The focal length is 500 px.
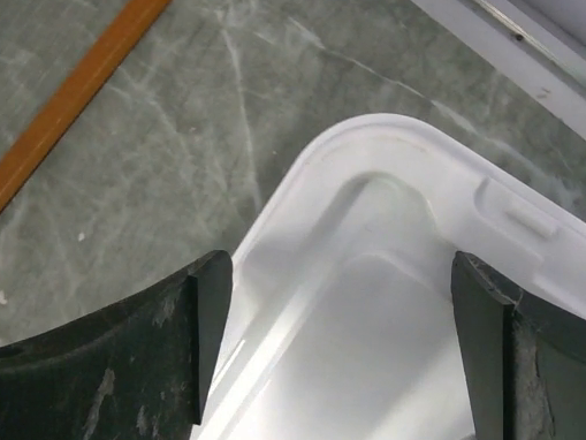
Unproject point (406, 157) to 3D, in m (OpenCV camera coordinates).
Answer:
(0.035, -0.019, 0.151)

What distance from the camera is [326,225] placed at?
16.5cm

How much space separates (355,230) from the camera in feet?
0.55

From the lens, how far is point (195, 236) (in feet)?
1.12

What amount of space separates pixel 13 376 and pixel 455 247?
119 mm

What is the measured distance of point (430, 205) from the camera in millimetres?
152

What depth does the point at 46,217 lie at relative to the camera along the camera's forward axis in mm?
376

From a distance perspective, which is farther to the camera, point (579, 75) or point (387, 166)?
point (579, 75)

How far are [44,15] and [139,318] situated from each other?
360 mm

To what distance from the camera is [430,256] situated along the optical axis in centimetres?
16.1

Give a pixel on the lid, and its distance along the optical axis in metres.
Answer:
(404, 229), 0.163 metres

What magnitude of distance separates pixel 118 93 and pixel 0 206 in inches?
4.43

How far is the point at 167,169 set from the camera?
34.8cm

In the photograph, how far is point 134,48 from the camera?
0.36m

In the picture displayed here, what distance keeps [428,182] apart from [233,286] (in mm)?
74

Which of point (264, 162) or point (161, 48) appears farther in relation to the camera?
point (161, 48)

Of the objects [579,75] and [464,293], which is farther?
[579,75]

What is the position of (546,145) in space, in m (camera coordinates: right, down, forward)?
(0.148, -0.043, 0.274)
